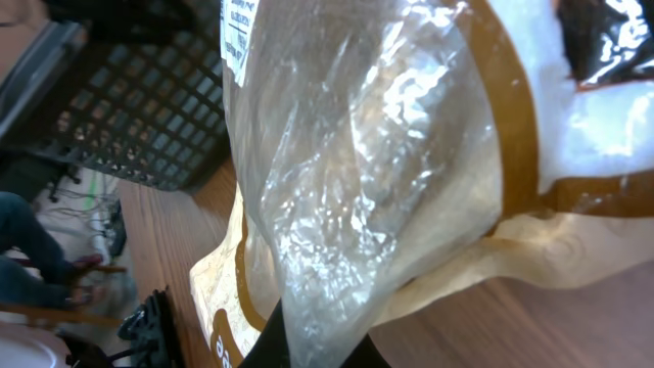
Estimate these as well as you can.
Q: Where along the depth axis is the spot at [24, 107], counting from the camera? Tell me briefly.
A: About 38 cm from the camera.
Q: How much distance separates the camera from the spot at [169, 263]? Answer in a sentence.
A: The camera is 56 cm from the spot at [169, 263].
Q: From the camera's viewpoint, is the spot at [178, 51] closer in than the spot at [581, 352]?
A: no
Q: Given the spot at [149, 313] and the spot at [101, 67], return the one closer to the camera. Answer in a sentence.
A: The spot at [101, 67] is nearer the lens.
